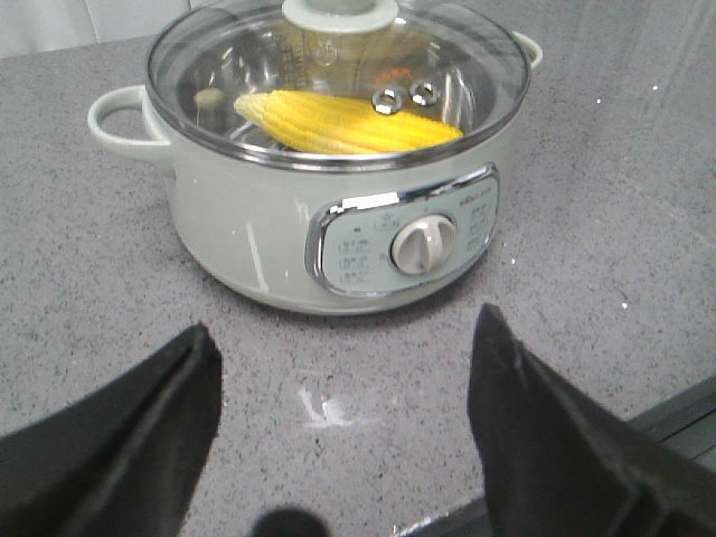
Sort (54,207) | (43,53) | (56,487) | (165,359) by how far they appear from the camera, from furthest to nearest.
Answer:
(43,53), (54,207), (165,359), (56,487)

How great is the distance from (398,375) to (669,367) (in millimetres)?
170

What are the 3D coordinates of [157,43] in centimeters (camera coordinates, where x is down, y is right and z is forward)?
(-12.6, -12.7, 34.7)

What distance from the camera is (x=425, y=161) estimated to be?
280 millimetres

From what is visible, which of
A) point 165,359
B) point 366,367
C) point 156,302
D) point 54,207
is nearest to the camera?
point 165,359

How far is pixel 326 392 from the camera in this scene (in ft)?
1.085

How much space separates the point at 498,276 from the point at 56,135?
42.5cm

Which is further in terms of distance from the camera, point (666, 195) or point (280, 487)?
point (666, 195)

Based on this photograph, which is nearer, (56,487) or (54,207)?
(56,487)

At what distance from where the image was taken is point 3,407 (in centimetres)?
31.9

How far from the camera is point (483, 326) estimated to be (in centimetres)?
11.6

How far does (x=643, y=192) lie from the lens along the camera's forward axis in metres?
0.471

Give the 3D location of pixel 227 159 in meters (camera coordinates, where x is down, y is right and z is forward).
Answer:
(-0.043, -0.067, 0.282)

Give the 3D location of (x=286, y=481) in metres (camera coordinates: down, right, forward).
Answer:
(0.126, -0.038, 0.292)

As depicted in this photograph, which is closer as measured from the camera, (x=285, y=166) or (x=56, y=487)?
(x=56, y=487)

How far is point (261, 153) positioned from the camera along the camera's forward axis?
10.80 inches

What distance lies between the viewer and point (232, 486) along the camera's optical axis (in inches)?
11.42

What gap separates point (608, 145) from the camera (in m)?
0.521

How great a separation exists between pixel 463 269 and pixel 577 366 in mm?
92

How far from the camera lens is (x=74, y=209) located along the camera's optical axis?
0.446 metres

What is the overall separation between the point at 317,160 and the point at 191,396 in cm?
18.8

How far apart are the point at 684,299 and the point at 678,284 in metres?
0.013
